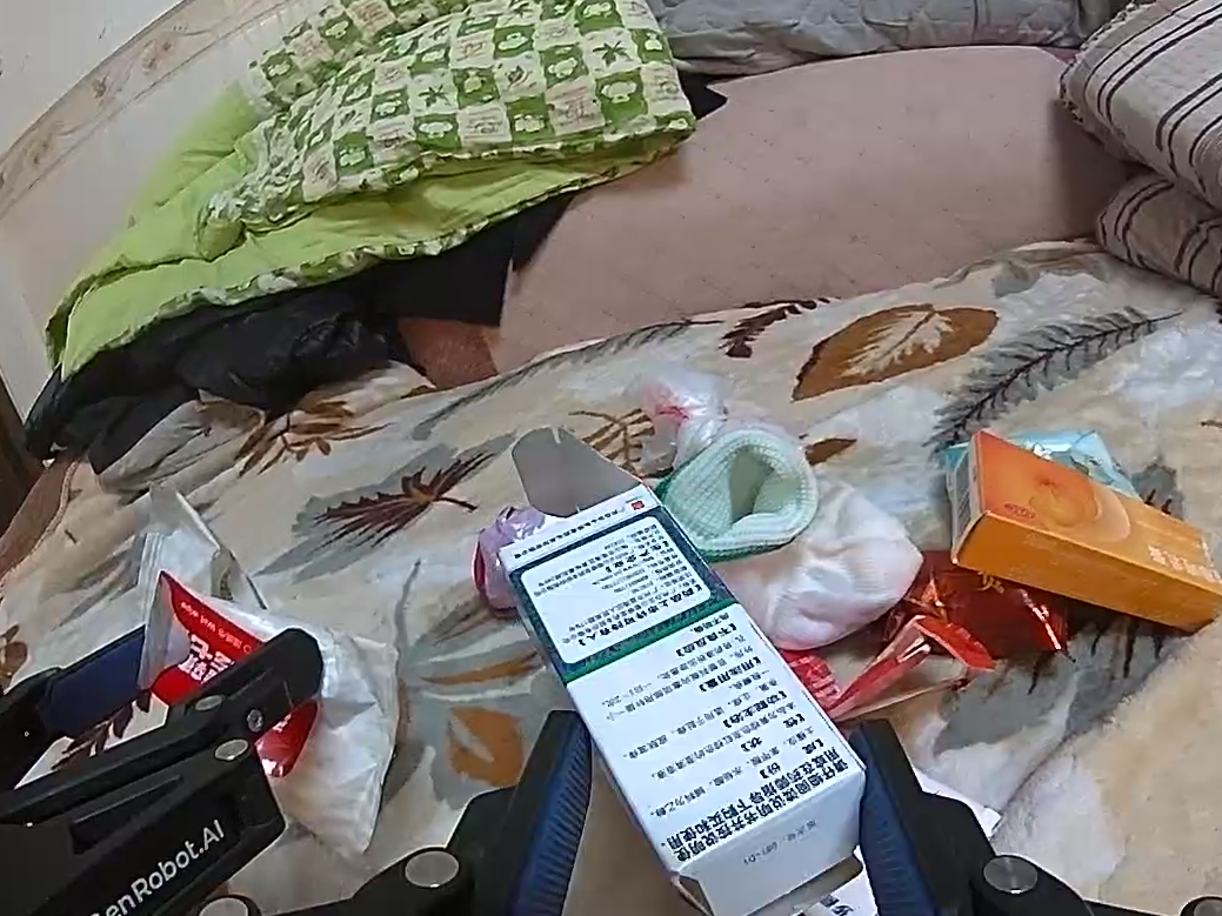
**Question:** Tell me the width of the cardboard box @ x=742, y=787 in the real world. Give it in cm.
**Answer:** 3

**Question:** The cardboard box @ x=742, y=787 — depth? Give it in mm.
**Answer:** 101

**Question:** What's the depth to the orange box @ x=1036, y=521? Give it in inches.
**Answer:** 8

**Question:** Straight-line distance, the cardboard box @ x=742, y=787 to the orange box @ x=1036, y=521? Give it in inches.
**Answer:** 6

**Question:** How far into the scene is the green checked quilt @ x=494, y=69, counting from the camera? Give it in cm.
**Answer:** 50

